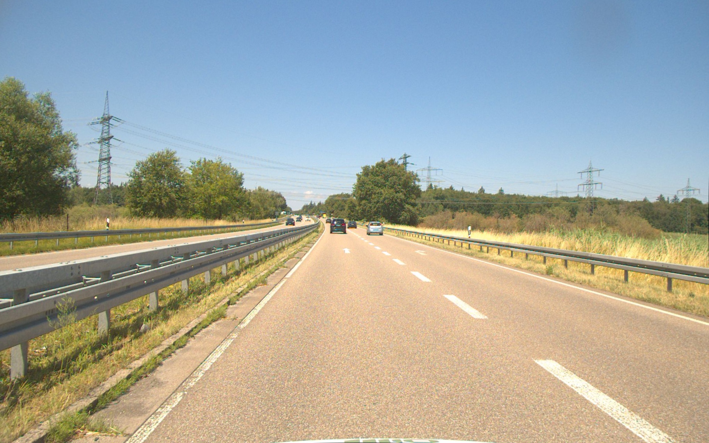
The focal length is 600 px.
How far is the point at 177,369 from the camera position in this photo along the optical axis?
6205 millimetres

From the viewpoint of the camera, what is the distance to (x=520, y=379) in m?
5.98

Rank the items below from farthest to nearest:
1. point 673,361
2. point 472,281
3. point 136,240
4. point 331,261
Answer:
point 136,240 → point 331,261 → point 472,281 → point 673,361

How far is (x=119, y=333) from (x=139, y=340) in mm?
659

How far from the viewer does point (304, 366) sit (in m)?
6.28

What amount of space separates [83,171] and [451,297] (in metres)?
42.9

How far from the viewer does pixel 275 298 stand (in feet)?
38.7

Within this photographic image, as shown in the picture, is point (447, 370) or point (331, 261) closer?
point (447, 370)

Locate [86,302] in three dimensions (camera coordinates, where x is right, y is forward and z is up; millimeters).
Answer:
(-2803, 6118, -827)

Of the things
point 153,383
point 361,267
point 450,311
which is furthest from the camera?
point 361,267

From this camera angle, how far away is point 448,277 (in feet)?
56.2

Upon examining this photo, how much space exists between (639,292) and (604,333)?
5188 millimetres

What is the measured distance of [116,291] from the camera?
697 centimetres

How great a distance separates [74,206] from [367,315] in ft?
147

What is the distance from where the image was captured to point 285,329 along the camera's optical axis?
8455 mm

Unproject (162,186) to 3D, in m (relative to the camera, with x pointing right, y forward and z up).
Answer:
(-24.68, 74.35, 3.72)

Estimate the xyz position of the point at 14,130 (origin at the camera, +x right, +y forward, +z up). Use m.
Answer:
(-24.14, 41.67, 5.82)

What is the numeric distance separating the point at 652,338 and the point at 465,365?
11.1ft

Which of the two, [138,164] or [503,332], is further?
[138,164]

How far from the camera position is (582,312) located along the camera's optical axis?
10602 millimetres

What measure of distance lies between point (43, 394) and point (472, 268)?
1685 centimetres

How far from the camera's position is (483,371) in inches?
244

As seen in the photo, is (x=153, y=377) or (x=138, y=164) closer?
(x=153, y=377)
